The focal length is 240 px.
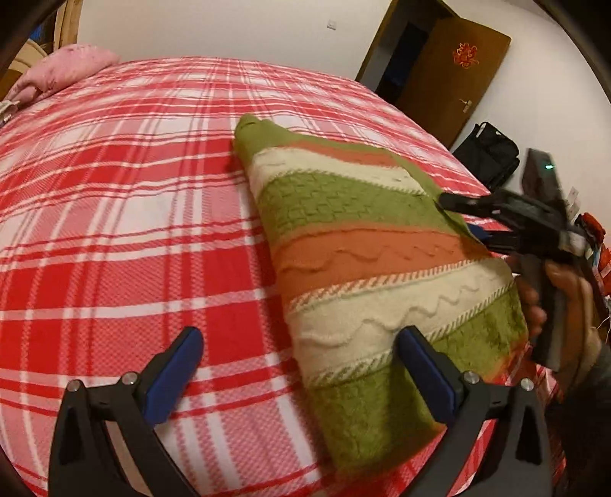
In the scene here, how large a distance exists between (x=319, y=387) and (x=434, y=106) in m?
2.779

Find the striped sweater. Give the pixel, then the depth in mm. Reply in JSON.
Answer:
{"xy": [366, 267], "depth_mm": 120}

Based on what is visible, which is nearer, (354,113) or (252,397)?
(252,397)

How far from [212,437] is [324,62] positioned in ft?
7.770

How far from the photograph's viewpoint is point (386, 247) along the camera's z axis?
134mm

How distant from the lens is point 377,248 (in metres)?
0.130

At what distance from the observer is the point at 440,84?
1.586m

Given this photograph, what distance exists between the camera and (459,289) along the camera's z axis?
13.7 centimetres

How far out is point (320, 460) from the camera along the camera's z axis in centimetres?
8.6

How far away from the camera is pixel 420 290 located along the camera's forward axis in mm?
124

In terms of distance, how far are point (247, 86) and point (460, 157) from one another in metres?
2.118

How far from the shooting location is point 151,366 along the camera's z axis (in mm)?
73

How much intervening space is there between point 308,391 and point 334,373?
0.019 m

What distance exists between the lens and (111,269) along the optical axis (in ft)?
0.380

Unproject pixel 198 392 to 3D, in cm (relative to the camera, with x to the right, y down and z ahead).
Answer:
(-5.0, 6.6, 9.6)

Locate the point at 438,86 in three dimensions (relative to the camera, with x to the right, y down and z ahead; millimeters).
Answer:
(1491, -1837, 1617)

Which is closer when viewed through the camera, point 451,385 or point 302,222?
point 451,385

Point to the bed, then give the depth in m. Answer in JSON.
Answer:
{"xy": [114, 229], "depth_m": 0.133}

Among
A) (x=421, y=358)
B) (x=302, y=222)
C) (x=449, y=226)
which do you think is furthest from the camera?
(x=449, y=226)
